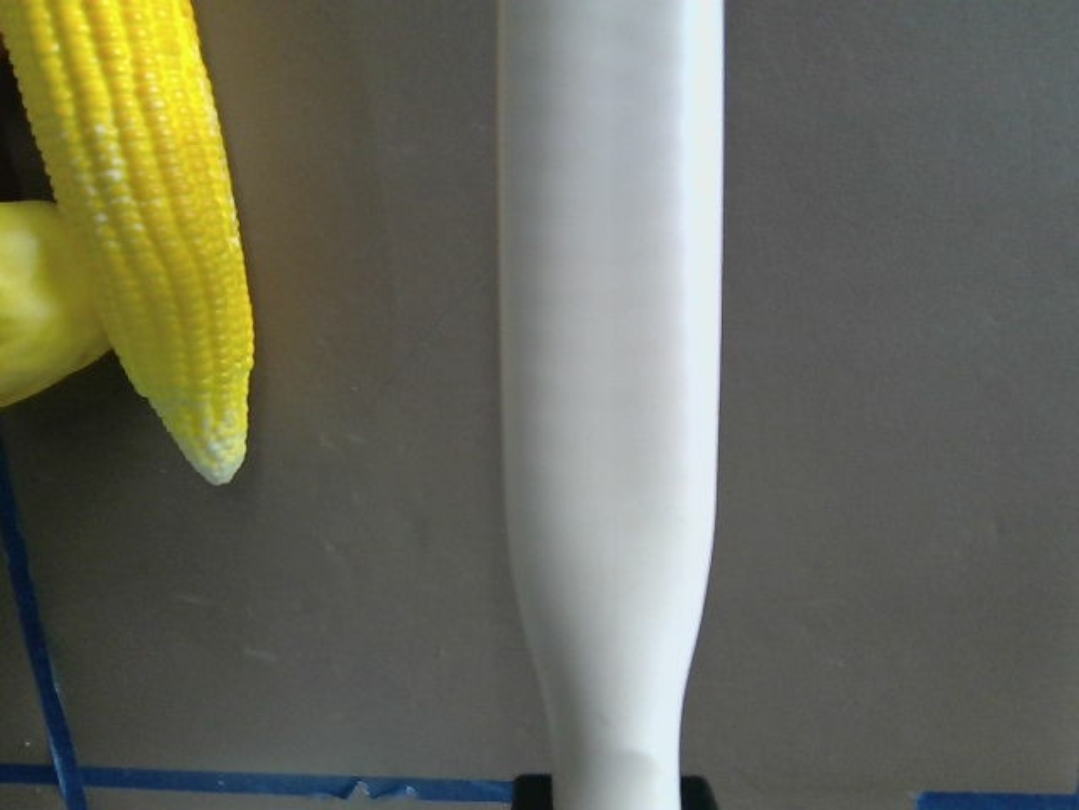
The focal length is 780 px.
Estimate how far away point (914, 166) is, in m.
0.237
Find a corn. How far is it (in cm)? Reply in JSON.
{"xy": [150, 220], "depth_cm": 22.2}
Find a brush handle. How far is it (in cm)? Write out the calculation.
Position in the image: (611, 388)
Endpoints: (501, 405), (719, 405)
Size in the image = 719 - 501 = 218 px
Real size ≈ 3.2 cm
Depth = focal length × real size / size in the image = 780 × 3.2 / 218 = 11.4 cm
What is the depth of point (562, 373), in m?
0.108
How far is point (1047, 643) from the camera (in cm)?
26.6
